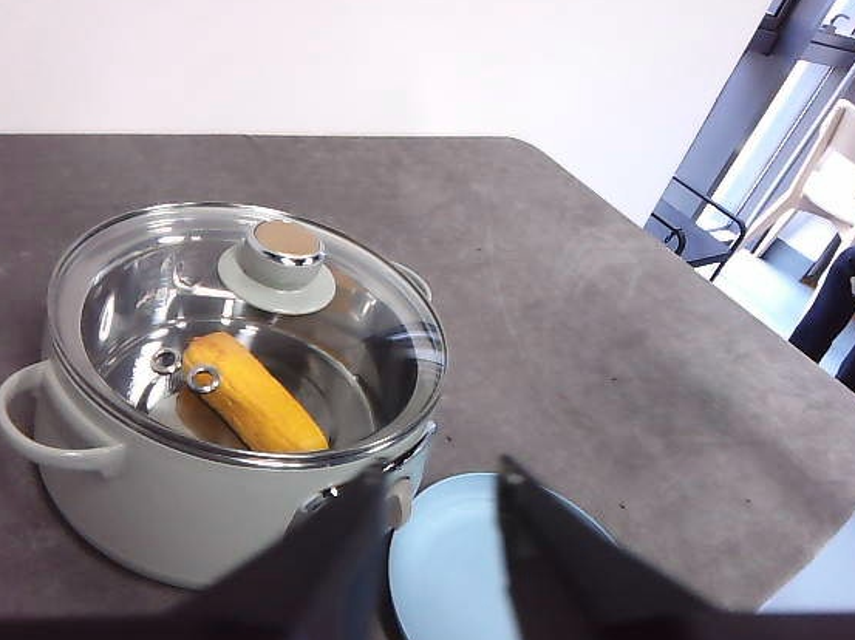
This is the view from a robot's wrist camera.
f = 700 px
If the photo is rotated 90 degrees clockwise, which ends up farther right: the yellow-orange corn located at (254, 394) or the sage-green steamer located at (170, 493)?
the yellow-orange corn
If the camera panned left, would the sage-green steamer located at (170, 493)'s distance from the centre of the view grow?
no
